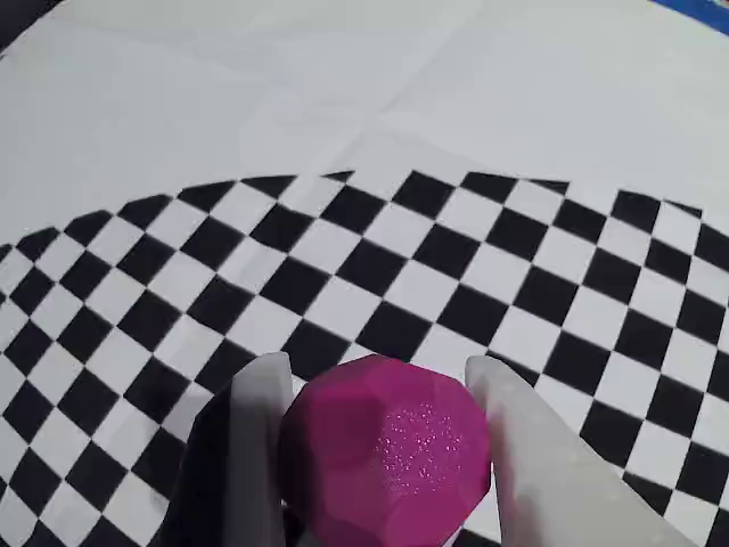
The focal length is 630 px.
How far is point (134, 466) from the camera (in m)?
0.180
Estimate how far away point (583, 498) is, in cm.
7.3
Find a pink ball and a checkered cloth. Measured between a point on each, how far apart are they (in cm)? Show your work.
Pink ball: pixel (385, 450), depth ~ 8.2 cm
Checkered cloth: pixel (134, 308), depth ~ 21.4 cm
Difference in the image plane ~ 10.0 cm
Depth difference = 21.4 - 8.2 = 13.2 cm
Distance = sqrt(difference in the image plane**2 + depth difference**2) = sqrt(10.0**2 + 13.2**2) = 16.6 cm
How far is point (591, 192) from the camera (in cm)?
25.1
